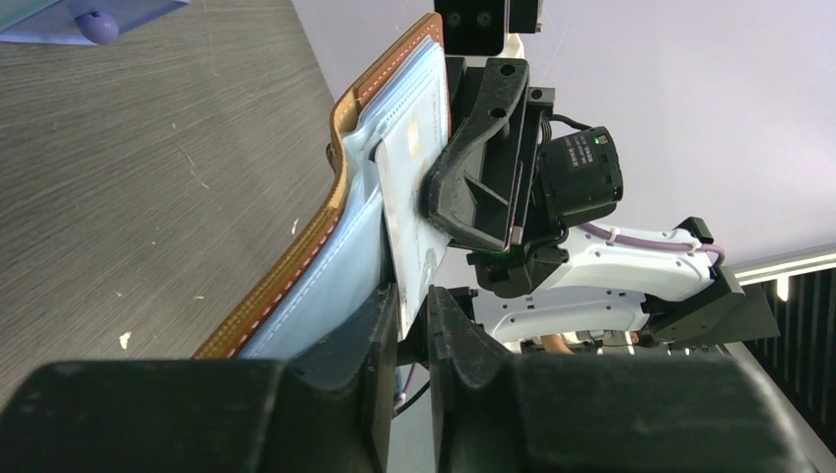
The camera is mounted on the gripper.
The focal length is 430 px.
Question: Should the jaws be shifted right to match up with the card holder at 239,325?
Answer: Nope.

